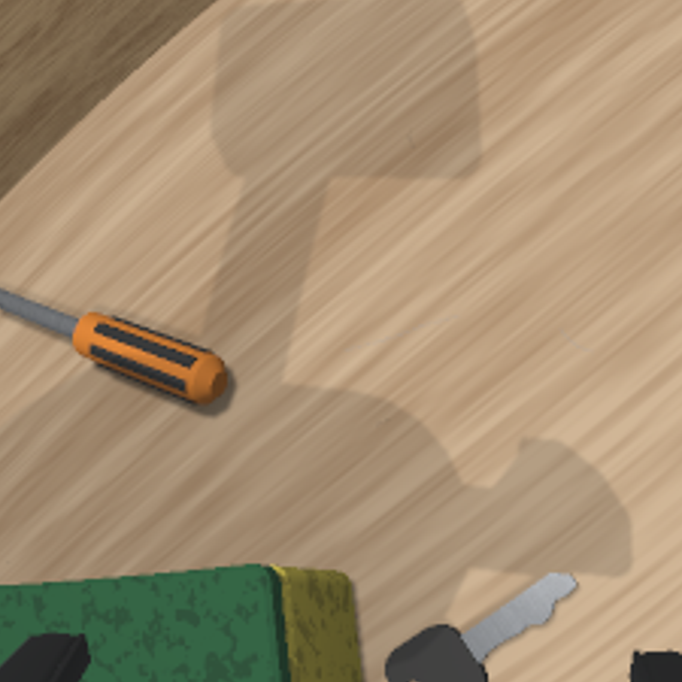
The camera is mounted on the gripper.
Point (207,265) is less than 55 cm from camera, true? Yes.
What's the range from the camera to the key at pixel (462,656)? 16.3 cm.
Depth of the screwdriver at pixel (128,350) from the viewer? 20.5 cm.
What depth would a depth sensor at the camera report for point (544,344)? 17.7 cm.
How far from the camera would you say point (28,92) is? 58.8 cm.
